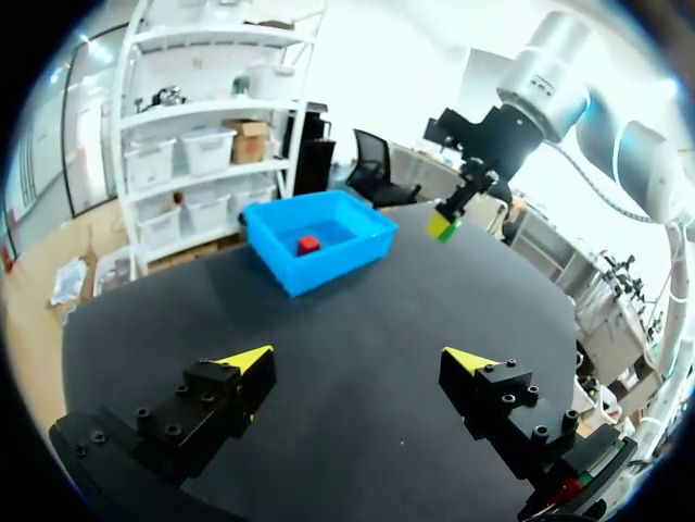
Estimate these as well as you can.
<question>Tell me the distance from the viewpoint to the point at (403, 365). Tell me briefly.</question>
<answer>In this image, the depth of the point at (403, 365) is roughly 27.6 centimetres.</answer>
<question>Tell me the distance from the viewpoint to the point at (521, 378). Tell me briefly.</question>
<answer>In this image, the depth of the point at (521, 378) is roughly 6.1 centimetres.</answer>
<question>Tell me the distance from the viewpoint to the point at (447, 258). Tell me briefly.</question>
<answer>In this image, the depth of the point at (447, 258) is roughly 53.1 centimetres.</answer>
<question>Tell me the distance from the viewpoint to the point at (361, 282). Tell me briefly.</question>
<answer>In this image, the depth of the point at (361, 282) is roughly 38.6 centimetres.</answer>
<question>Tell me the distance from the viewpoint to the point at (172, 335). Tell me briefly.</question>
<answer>In this image, the depth of the point at (172, 335) is roughly 21.1 centimetres.</answer>
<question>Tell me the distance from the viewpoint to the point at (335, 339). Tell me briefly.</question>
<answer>In this image, the depth of the point at (335, 339) is roughly 28.5 centimetres.</answer>
